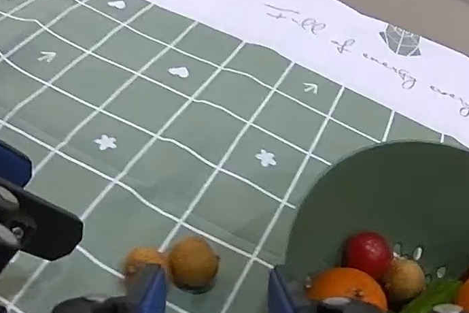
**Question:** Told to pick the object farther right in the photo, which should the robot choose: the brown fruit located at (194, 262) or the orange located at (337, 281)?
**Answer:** the orange

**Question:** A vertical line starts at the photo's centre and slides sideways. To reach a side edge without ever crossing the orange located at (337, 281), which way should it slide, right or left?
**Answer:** left

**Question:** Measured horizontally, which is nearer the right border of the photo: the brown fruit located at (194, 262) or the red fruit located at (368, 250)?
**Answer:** the red fruit

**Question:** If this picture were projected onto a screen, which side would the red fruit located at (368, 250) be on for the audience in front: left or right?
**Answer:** right

